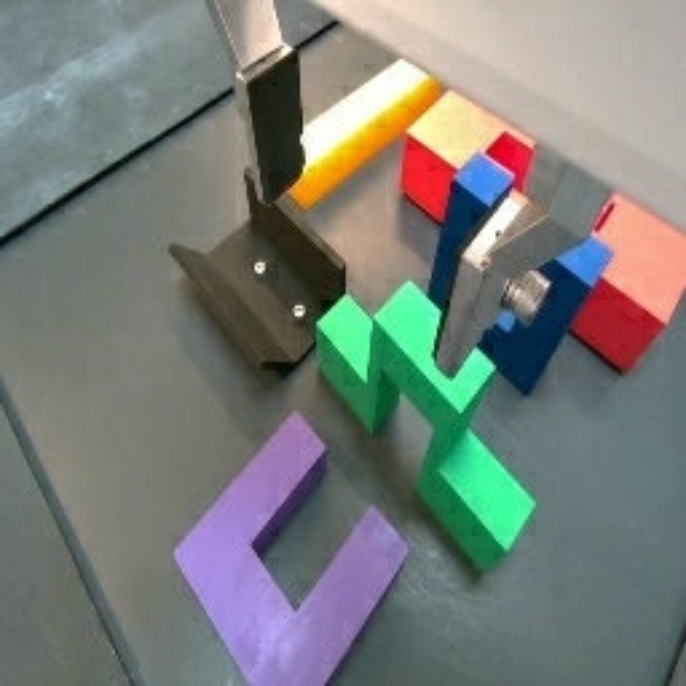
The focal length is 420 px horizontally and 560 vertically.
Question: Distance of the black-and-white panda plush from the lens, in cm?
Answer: I can't find the black-and-white panda plush in this picture.

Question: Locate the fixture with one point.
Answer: (263, 285)

